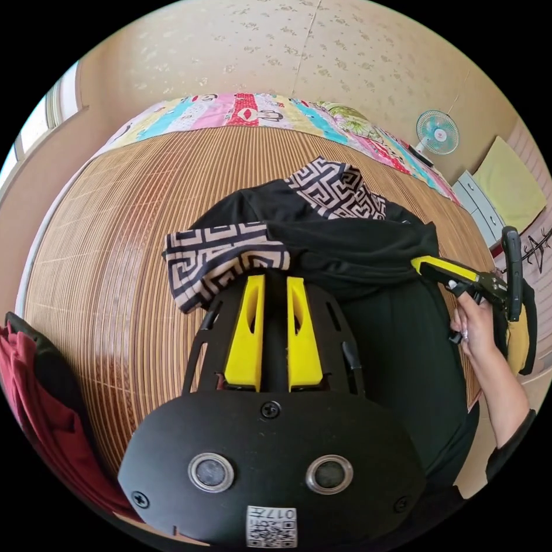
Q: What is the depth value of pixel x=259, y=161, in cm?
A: 30.0 cm
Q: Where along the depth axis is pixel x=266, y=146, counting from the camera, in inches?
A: 13.2 in
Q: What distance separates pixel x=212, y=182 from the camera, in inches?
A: 9.9 in
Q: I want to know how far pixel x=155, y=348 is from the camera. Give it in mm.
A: 141 mm
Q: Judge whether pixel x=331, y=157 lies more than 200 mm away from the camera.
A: yes
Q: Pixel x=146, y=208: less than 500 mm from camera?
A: yes
